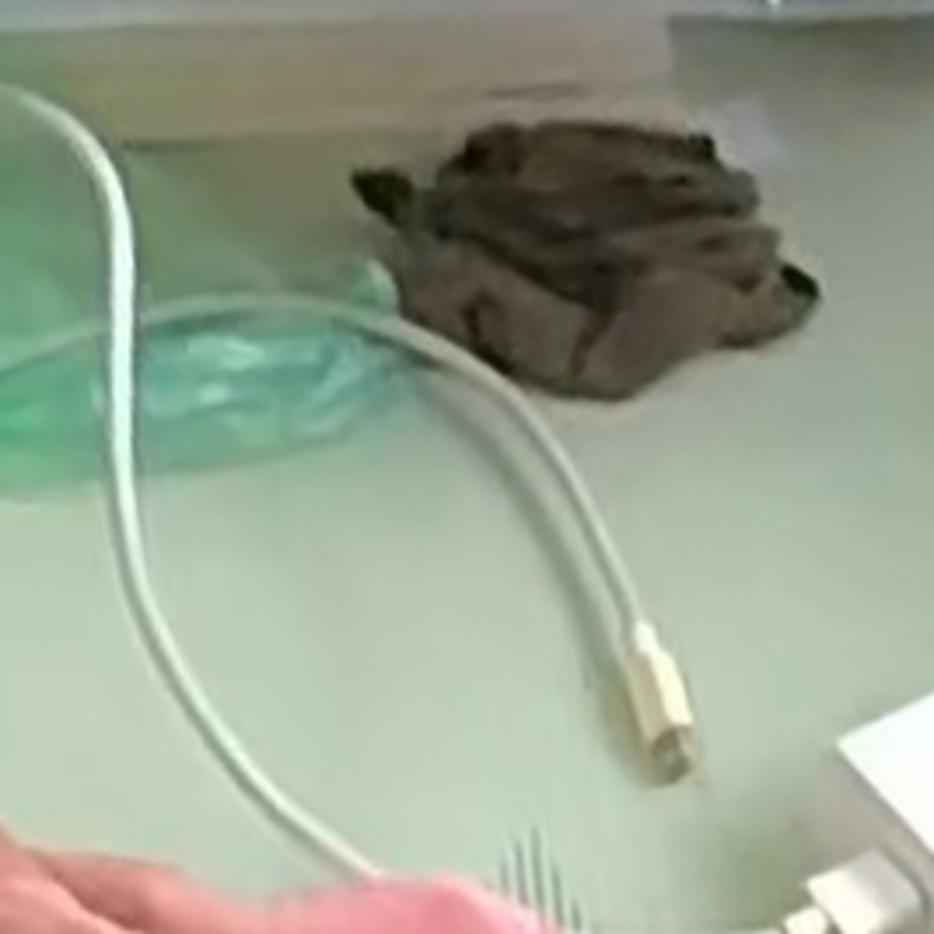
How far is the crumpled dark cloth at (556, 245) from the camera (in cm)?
56.5
